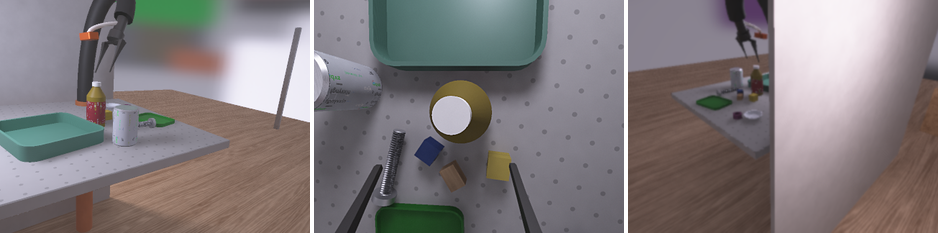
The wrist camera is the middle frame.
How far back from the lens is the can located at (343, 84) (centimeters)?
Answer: 22.1
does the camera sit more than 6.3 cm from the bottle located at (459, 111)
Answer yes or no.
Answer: Yes
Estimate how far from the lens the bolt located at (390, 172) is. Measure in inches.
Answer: 11.3
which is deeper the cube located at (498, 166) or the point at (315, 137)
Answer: point at (315, 137)
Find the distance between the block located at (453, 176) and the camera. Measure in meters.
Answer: 0.280
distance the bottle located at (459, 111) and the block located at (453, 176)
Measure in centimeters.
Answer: 17.4
